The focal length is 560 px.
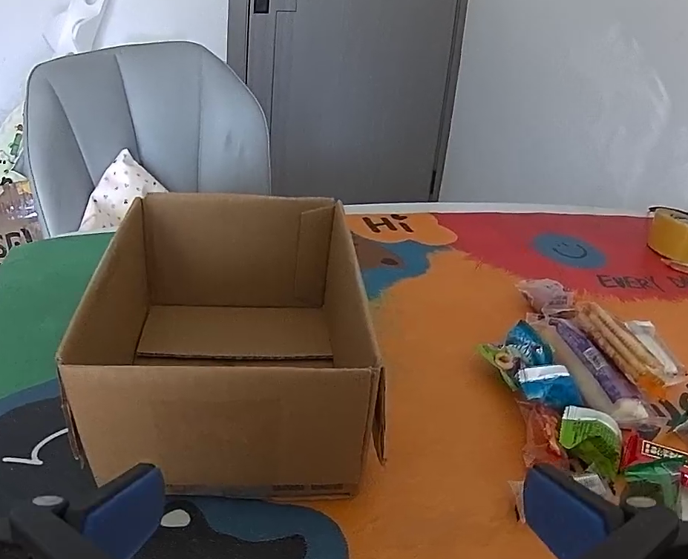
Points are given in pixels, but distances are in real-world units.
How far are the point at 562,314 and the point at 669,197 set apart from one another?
848 millimetres

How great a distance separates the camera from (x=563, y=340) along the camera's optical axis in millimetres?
406

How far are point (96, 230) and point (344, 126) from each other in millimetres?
1399

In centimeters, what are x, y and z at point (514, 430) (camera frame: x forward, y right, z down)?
(35.2, 11.6, 10.1)

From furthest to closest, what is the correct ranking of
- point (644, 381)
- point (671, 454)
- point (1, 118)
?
point (1, 118) → point (644, 381) → point (671, 454)

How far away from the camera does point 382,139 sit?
212.0cm

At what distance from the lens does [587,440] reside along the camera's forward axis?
31.4cm

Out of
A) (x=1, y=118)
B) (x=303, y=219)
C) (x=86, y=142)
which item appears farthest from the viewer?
(x=1, y=118)

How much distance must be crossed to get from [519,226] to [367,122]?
1.506 metres

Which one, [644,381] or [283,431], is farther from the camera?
[644,381]

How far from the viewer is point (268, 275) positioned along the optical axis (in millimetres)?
431

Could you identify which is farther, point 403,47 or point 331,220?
point 403,47

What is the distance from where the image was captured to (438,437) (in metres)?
0.343

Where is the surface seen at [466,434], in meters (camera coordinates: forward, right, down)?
(0.347, 0.081, 0.101)

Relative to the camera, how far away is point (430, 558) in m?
0.264

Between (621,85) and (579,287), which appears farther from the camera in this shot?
(621,85)

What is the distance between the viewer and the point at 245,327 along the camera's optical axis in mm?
417

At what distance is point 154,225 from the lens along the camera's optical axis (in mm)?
400

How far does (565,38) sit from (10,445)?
1572mm

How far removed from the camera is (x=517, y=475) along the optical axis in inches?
12.53

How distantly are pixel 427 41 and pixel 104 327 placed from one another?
195.5 centimetres

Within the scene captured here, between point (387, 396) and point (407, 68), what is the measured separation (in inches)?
73.07

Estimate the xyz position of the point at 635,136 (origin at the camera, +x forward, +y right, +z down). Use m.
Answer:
(1.163, 0.692, -0.358)
